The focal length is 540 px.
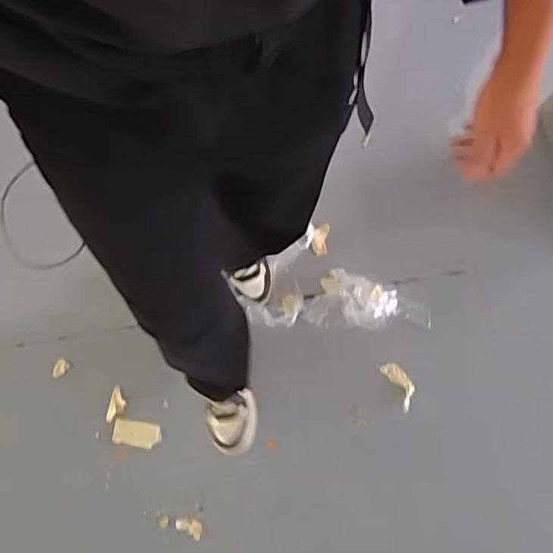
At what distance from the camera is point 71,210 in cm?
62.4

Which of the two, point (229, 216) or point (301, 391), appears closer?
point (229, 216)

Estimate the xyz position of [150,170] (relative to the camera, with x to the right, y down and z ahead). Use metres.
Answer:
(-0.141, -0.119, 0.603)

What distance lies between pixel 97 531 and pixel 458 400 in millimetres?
903

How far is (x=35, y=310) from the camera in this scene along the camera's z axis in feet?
4.318

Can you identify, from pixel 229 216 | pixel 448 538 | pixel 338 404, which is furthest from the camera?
pixel 338 404

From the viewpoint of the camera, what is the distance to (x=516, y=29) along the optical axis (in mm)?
512

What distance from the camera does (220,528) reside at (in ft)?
4.167

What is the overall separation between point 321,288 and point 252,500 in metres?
0.554

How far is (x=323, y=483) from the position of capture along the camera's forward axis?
4.354ft

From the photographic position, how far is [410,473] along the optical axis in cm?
128.1

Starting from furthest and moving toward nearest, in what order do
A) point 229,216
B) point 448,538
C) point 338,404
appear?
point 338,404, point 448,538, point 229,216

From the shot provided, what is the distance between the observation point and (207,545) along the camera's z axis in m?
1.253

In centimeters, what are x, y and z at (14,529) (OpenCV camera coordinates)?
(-59.3, 57.3, 121.8)

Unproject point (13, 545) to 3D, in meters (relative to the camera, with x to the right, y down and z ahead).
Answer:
(-0.592, 0.604, 1.212)

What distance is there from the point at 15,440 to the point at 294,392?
67.3cm

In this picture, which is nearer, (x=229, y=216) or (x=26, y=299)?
(x=229, y=216)

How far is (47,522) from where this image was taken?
4.055ft

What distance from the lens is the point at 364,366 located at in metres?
1.390

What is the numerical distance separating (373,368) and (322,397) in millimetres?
150

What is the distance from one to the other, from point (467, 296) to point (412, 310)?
0.460 ft

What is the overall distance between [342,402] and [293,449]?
17.1 cm
